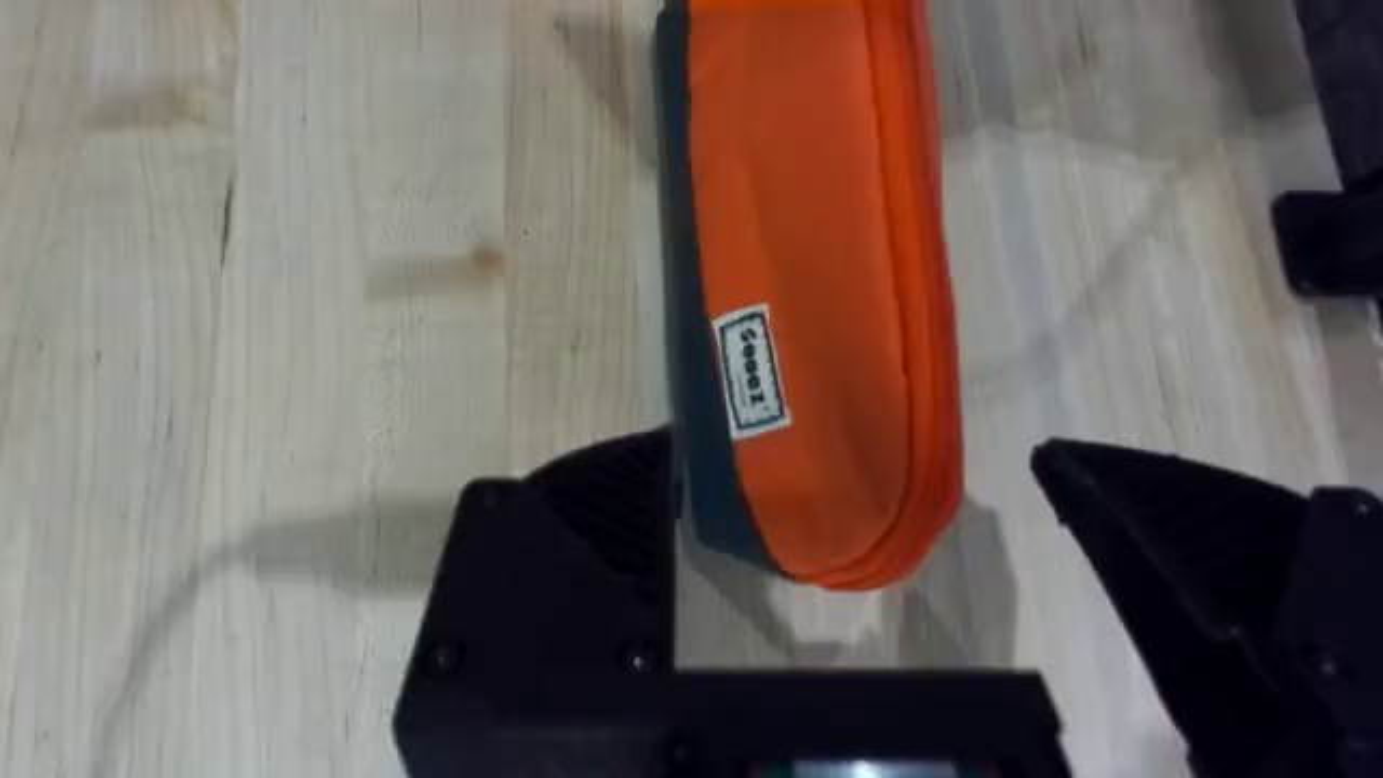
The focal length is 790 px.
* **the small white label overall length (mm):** 36
